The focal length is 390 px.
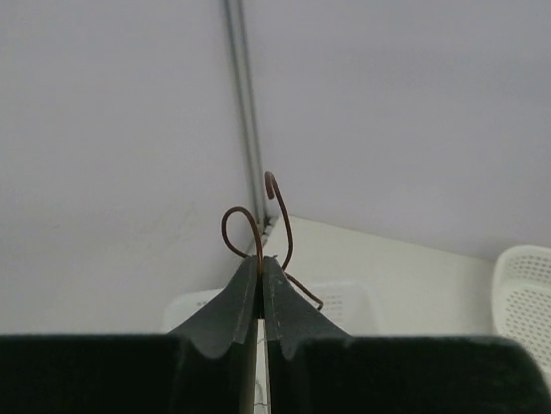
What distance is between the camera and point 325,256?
32.45 inches

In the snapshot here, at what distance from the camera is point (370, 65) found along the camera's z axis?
604 mm

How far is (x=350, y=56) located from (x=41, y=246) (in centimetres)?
49.3

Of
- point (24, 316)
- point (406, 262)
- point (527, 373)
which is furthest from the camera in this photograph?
point (406, 262)

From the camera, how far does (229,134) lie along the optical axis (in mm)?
716

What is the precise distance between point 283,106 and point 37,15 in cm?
43.7

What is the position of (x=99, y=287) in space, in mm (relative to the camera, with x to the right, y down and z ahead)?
(-224, 102, 480)

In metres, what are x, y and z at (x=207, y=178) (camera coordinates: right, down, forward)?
(-0.121, -0.048, 0.677)

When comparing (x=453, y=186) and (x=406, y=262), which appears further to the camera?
(x=406, y=262)

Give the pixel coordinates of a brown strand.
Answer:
[289,233]

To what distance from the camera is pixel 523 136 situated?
0.596m

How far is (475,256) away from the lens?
2.611 ft

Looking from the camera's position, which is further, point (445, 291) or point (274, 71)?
point (445, 291)

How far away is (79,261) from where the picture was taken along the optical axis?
0.439m

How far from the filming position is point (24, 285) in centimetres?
37.7

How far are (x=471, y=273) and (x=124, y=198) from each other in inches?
25.68

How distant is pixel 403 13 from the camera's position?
54.0 cm

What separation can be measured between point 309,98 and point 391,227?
328 millimetres
